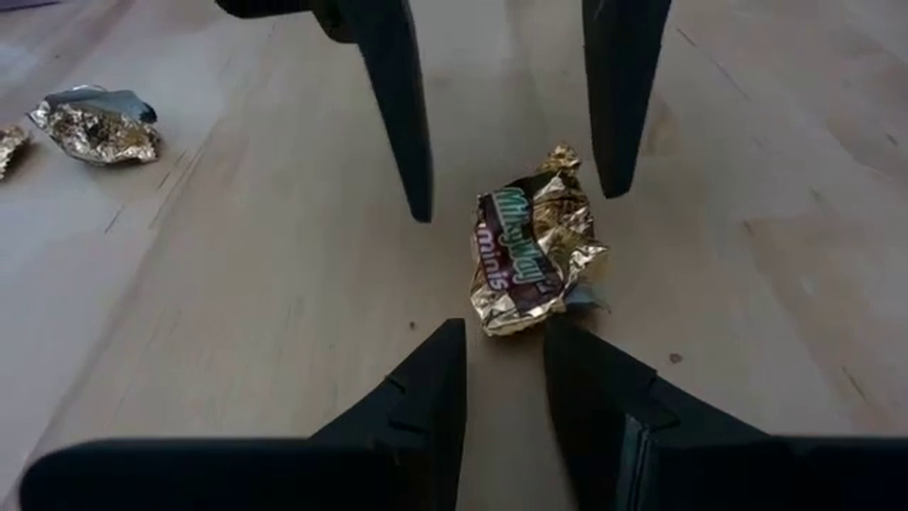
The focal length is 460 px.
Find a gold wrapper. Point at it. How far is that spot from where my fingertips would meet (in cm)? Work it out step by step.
Where the fingertips would meet: at (499, 339), depth ≈ 11.0 cm
Gold wrapper: at (541, 256), depth ≈ 11.1 cm
Forward = object depth − fingertip depth = 11.1 − 11.0 = 0.1 cm
Right of the fingertips ≈ 1.0 cm
Down from the fingertips ≈ -2.0 cm
Total distance = √(forward² + right² + down²) = √(0.1² + 1.0² + (-2.0)²) = 2.2 cm
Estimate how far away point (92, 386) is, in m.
0.119
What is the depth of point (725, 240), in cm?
12.9
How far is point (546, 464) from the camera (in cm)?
9.6
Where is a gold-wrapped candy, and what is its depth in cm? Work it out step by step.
Pixel: (95, 121)
Opposite edges: (94, 87), (94, 163)
Size in the image = 163 − 87 = 76 px
True size ≈ 3.1 cm
Depth = focal length × true size / size in the image = 460 × 3.1 / 76 = 18.8 cm
